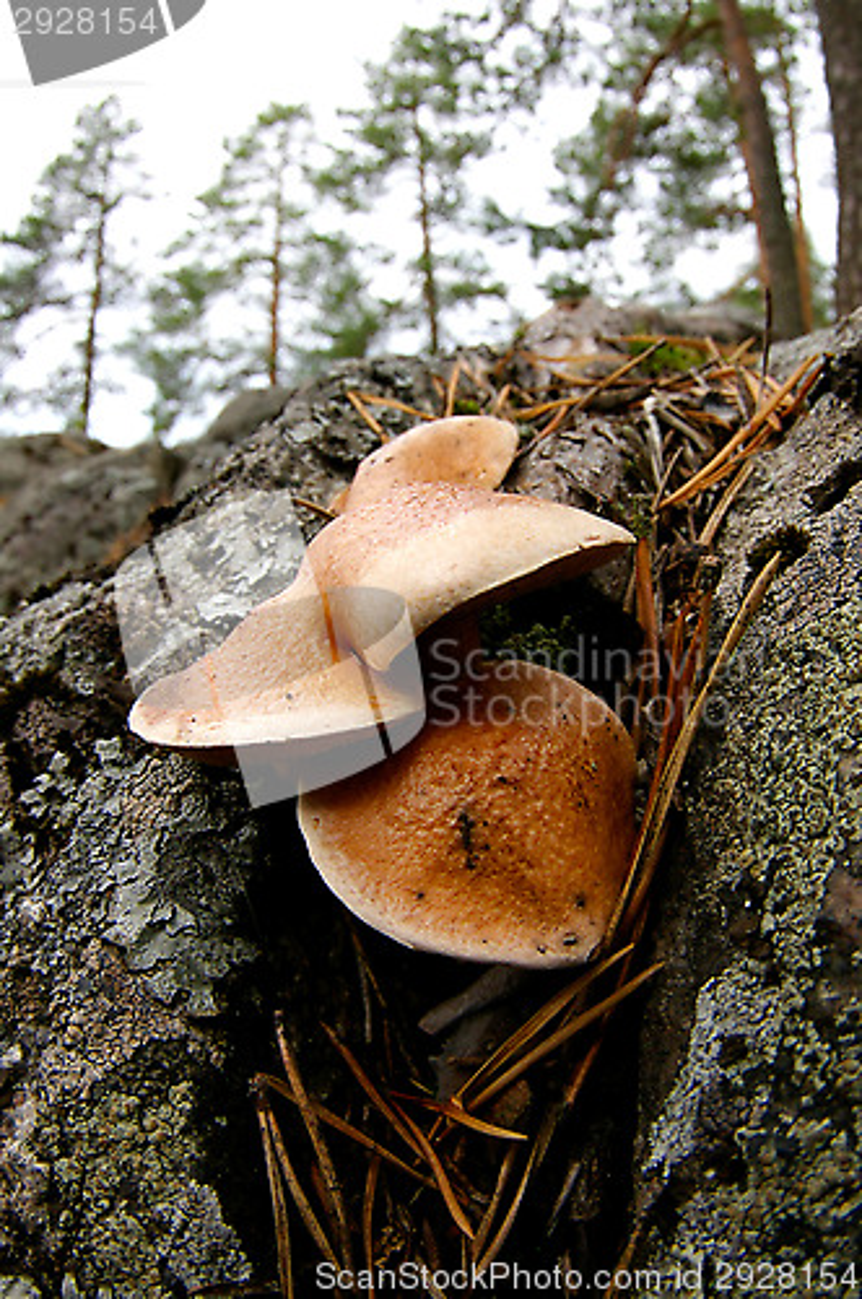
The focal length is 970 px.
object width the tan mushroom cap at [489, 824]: 6.0 cm
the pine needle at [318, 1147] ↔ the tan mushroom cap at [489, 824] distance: 7.4 cm
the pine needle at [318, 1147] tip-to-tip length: 5.0 cm
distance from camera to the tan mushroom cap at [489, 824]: 17.8 cm
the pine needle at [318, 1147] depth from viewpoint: 19.0 cm
